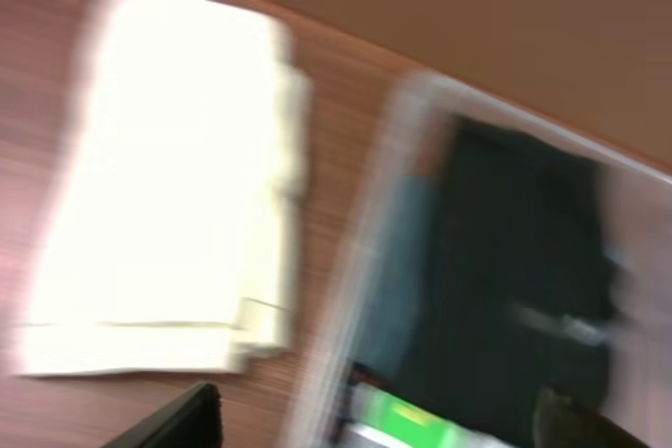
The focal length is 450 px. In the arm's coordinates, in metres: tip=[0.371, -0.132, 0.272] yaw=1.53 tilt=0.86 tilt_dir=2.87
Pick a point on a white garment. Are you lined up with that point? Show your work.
White garment: at (165, 267)
Spot straight below the gripper: (284, 416)
Gap right in the image ≈ -0.097 m
Gap up in the image ≈ 0.100 m
Image right, in the arm's axes = (cos(yaw), sin(yaw)) = (cos(1.53), sin(1.53)) = (0.041, 0.999)
Image up, in the arm's axes = (-sin(yaw), cos(yaw)) = (-0.999, 0.041)
Move = gap right · image right + gap up · image up = -0.097 · (0.041, 0.999) + 0.100 · (-0.999, 0.041) = (-0.104, -0.093) m
New position = tip + move = (0.371, -0.132) + (-0.104, -0.093) = (0.267, -0.225) m
Length of the move = √((-0.104)² + (-0.093)²) = 0.140 m
Lined up (within 0.02 m)? 0.140 ≥ 0.02, so no
